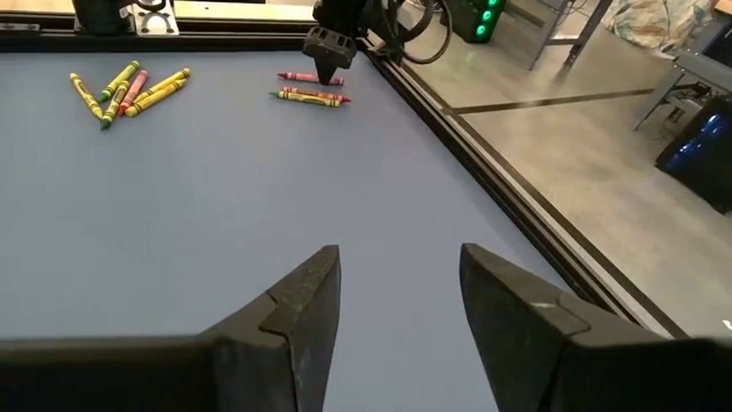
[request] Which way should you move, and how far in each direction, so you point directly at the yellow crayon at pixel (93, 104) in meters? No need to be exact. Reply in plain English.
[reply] 0.30 m to the left and 0.02 m up, then it's aligned.
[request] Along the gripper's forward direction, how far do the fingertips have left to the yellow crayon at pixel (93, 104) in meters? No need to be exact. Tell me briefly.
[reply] Around 0.31 m forward.
